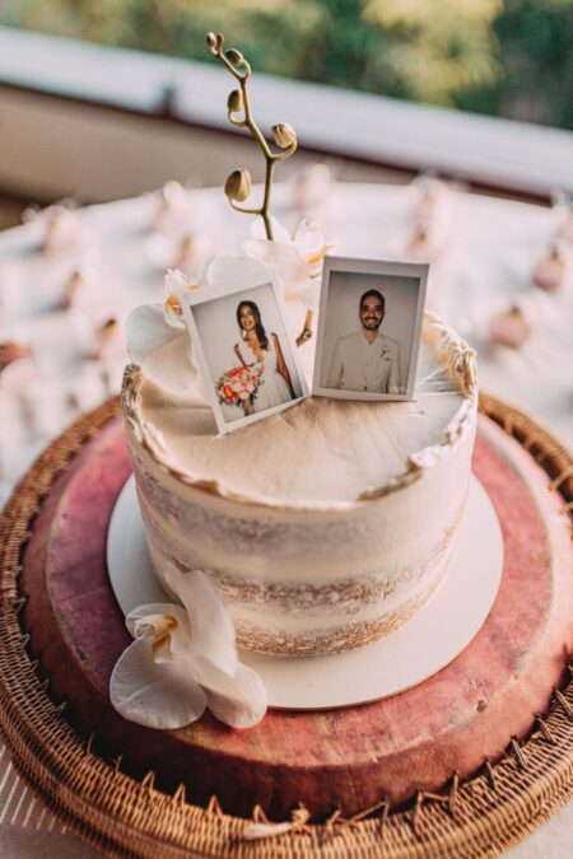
The distance from the white naked cake at (304, 493) to the white cake board at (367, 661) is 4.2 in.
The gold orchid cake topper at (248, 122) has a depth from the camera of 23.8 in.
A string stretched from the polaroid photo at (245, 351) to the photo of groom at (368, 328) would measure 2.5 in.
The white cake board at (367, 661) has a depth from the camera of 25.5 in.
The distance separating the gold orchid cake topper at (248, 122) and the surface at (520, 467) is roughly 11.1 in.
